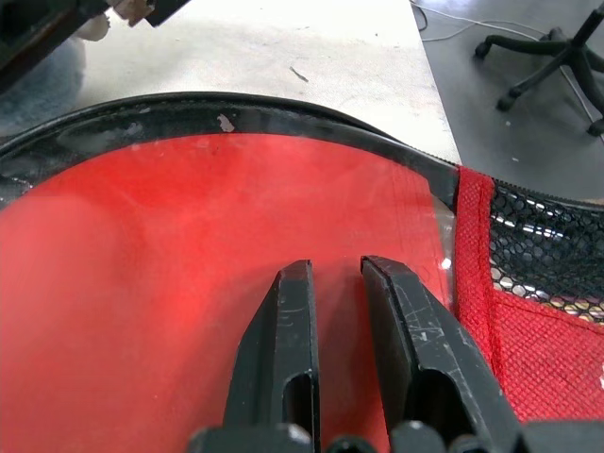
Report the point-to-point distance between point x=468, y=374 and the black office chair @ x=570, y=49.
1. 282.8 cm 2. 138.8 cm
2
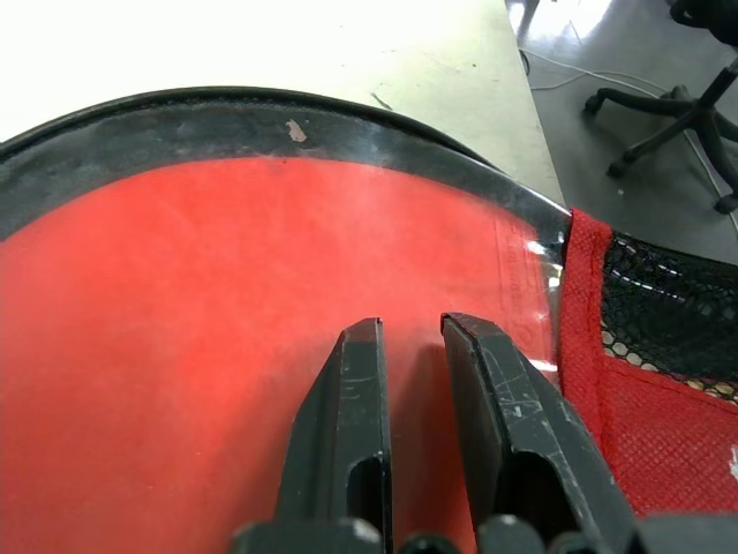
Report the point-to-point distance between point x=278, y=98 and the wheeled office chair @ x=682, y=104.
1. 221.3 cm 2. 137.9 cm
2
